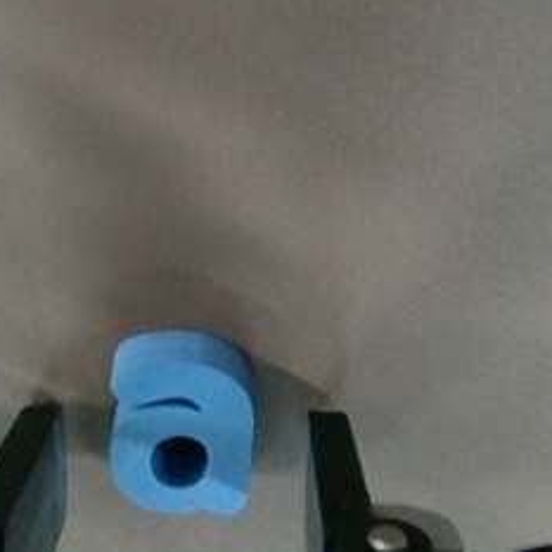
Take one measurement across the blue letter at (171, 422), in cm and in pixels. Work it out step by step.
Actual size ≈ 2.3 cm
Opposite edges: (112, 422), (257, 422)
Apparent size = 257 - 112 = 145 px
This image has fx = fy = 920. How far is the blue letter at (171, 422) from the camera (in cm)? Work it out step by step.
Distance from the camera = focal length × actual size / apparent size = 920 × 2.3 / 145 = 14.6 cm
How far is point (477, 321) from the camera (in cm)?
15.2
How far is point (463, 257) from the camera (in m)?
0.147
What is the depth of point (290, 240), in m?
0.144
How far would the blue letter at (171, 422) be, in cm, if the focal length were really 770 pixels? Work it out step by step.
Distance from the camera = focal length × actual size / apparent size = 770 × 2.3 / 145 = 12.2 cm
